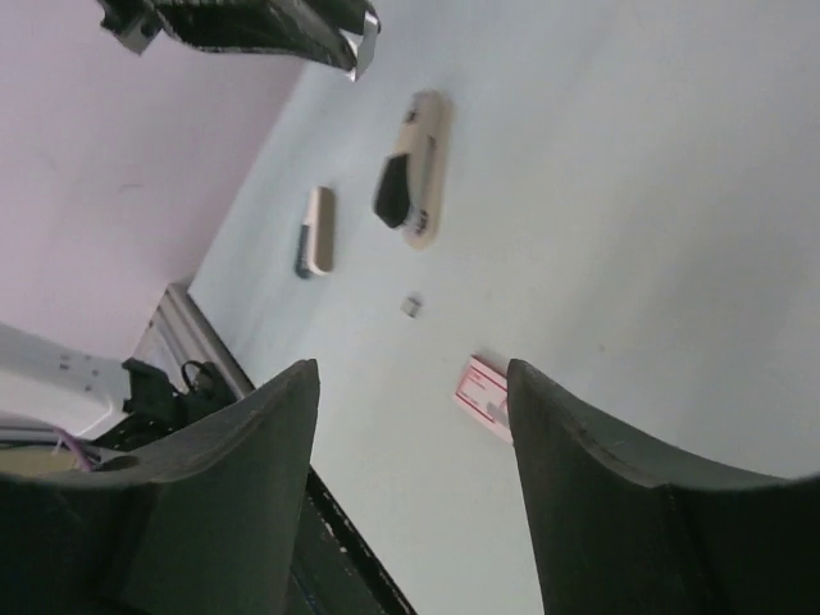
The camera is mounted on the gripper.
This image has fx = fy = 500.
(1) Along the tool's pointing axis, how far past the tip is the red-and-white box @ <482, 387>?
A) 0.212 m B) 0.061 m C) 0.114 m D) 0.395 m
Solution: C)
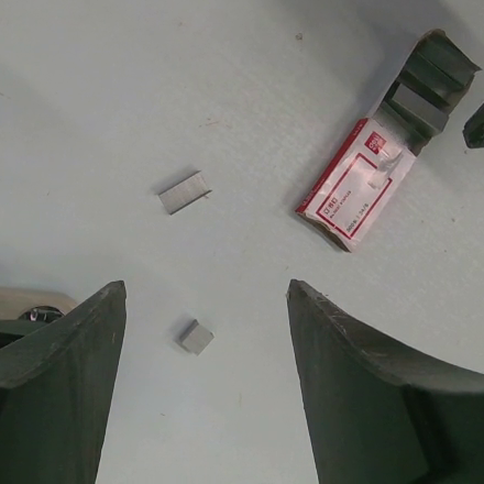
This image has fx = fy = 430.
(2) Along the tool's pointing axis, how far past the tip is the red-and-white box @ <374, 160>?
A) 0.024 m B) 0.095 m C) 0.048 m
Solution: B)
